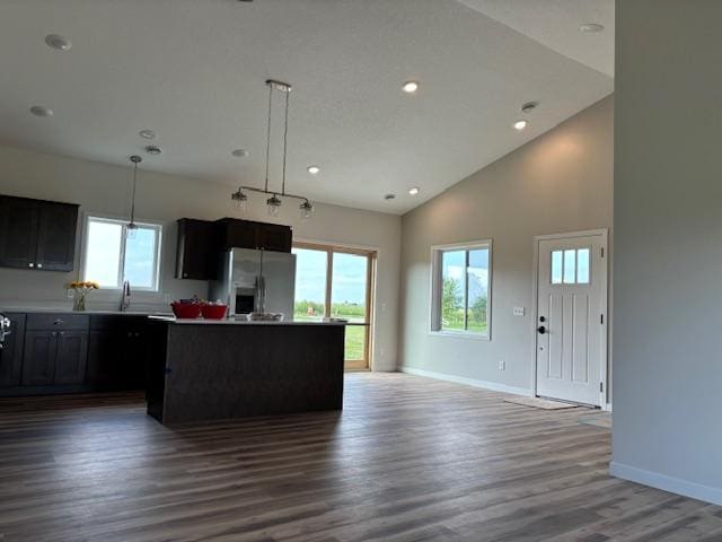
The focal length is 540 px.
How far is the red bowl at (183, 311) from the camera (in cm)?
494.5
